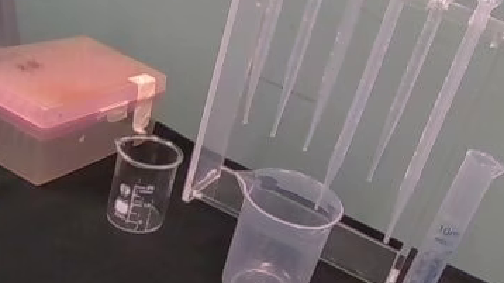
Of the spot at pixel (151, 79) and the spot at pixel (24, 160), the spot at pixel (151, 79) is higher.
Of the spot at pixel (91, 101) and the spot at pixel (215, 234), the spot at pixel (215, 234) is lower.
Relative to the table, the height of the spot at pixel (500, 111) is 6.0 cm.
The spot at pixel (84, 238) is 0.0 cm above the table.
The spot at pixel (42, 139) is 3.7 cm above the table.
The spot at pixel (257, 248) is 4.2 cm above the table.
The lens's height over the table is 22.4 cm.
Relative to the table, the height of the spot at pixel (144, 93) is 4.7 cm.
